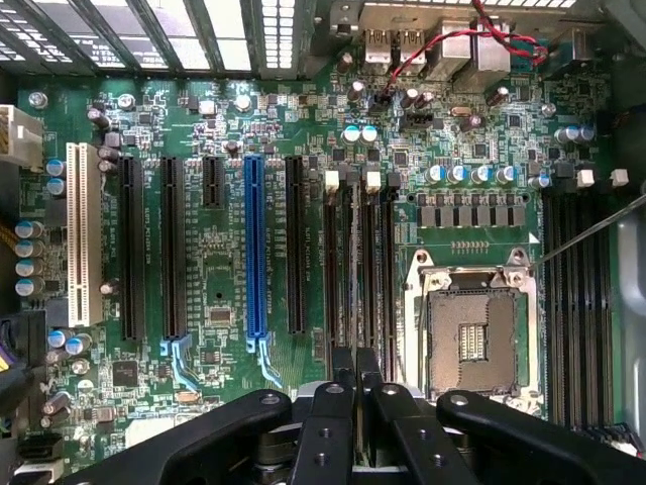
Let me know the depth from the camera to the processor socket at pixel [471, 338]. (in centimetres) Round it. 22 cm.
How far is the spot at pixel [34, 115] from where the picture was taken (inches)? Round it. 8 in.
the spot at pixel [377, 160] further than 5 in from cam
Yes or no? Yes.
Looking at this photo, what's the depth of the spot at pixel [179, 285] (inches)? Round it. 8 in.
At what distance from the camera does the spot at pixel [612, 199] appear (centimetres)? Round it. 23 cm.
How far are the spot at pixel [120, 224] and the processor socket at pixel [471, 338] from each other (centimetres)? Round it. 19 cm.
